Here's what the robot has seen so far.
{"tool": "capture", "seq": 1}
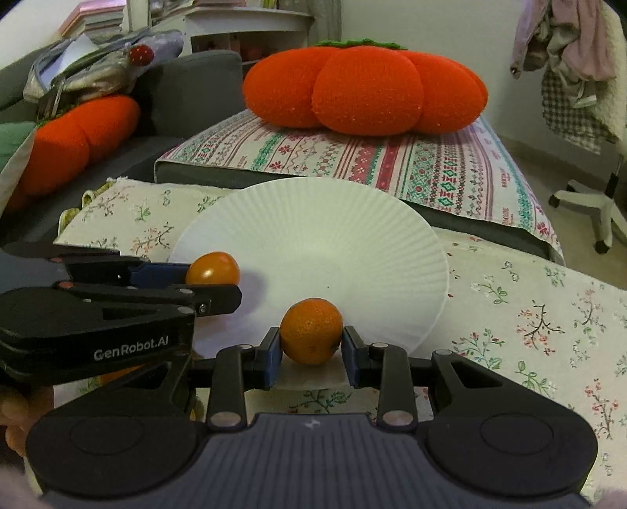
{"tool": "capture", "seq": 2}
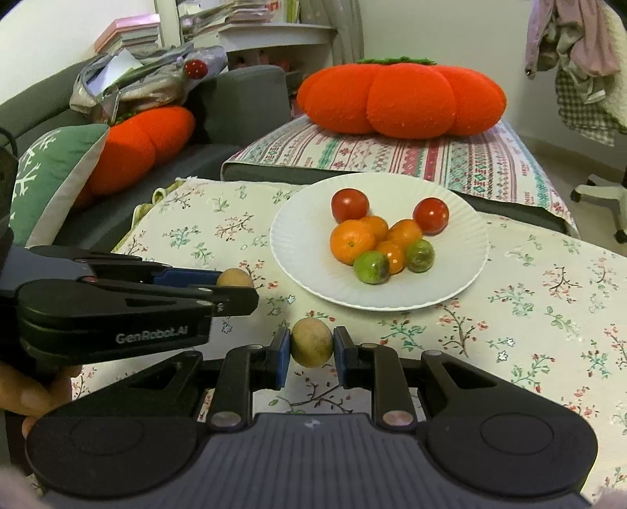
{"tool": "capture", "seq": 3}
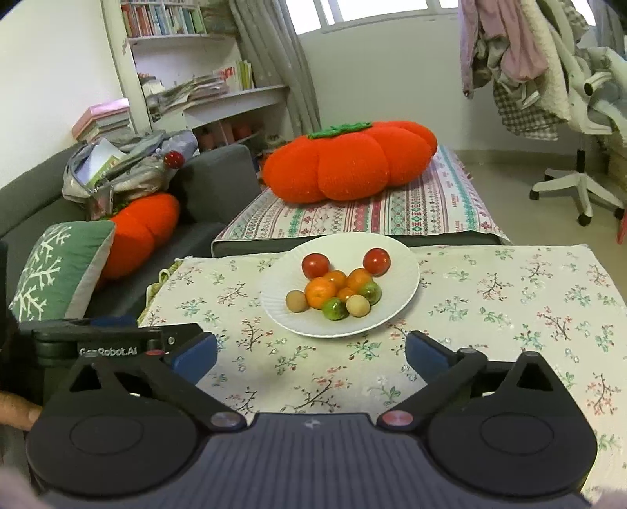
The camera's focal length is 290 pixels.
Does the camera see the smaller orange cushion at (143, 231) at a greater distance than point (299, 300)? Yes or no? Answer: yes
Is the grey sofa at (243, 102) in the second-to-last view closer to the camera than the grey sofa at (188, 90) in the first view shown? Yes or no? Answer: no
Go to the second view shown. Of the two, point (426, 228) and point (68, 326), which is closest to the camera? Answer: point (68, 326)
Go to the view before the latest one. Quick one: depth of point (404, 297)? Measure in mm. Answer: 214 mm
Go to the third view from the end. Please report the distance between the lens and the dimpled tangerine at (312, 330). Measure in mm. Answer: 132 mm
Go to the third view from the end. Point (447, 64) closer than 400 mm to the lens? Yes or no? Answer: yes
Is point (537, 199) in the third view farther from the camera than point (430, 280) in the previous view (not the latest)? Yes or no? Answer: yes
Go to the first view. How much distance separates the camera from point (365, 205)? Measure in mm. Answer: 269 mm
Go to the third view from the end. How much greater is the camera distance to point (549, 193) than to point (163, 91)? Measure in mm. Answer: 594 mm
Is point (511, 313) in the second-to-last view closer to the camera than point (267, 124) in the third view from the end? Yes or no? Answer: yes
